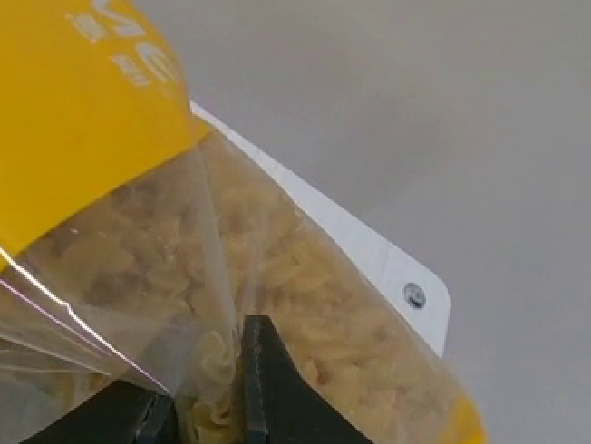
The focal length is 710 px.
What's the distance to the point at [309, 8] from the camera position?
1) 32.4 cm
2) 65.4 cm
1
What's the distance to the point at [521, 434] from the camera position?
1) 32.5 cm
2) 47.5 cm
2
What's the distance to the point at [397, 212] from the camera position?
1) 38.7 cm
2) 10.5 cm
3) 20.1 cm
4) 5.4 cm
1
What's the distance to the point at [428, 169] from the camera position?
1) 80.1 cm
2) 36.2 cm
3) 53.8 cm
2
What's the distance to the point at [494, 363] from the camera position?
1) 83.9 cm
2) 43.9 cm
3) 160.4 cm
2
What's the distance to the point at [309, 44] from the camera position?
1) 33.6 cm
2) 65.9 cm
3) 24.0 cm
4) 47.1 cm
1
